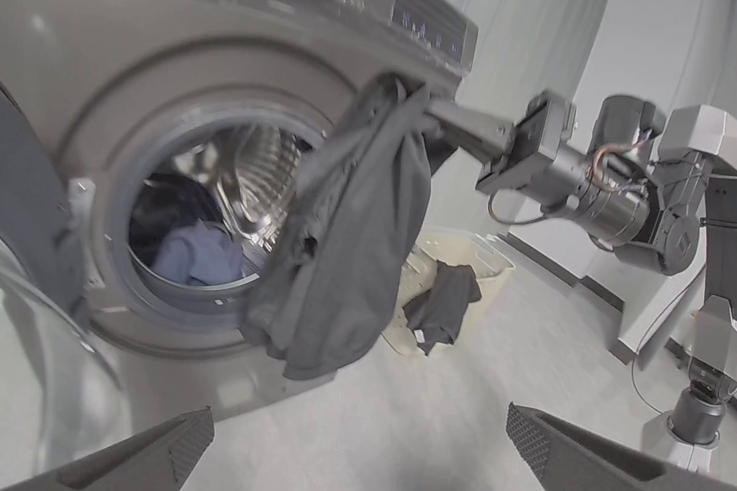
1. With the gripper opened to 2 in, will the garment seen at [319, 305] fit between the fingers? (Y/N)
N
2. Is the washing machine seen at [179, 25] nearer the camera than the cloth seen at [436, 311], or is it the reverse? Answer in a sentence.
Of the washing machine seen at [179, 25] and the cloth seen at [436, 311], the shallower in depth is the washing machine.
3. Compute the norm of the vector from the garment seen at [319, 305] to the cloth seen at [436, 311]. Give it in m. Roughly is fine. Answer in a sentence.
The distance from the garment seen at [319, 305] to the cloth seen at [436, 311] is 0.61 m.
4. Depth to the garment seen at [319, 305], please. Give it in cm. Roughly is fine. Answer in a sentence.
In camera coordinates, the garment seen at [319, 305] has a depth of 25 cm.
